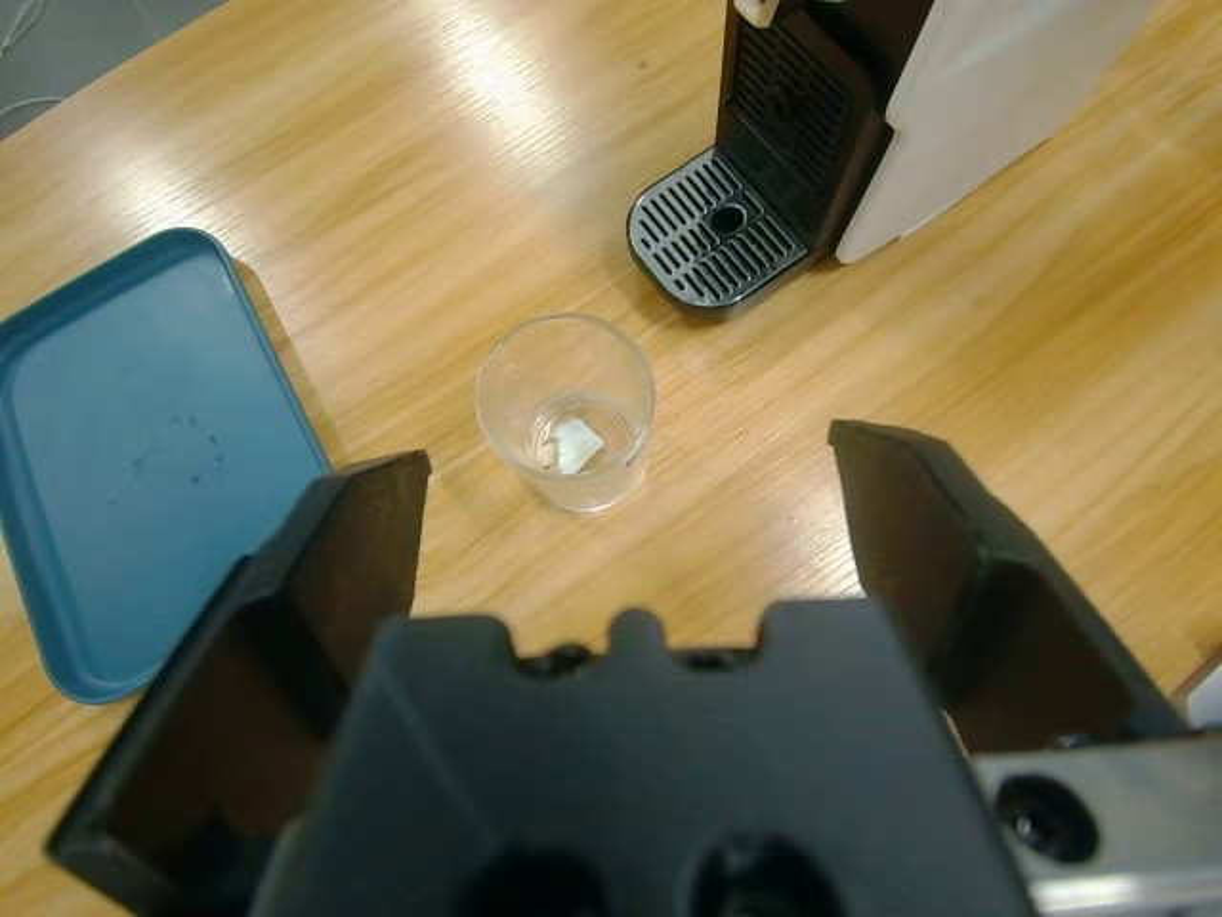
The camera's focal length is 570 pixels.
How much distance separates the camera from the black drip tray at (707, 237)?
It's roughly 30.3cm from the lens.
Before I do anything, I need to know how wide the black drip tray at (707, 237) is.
Close to 7.1cm.
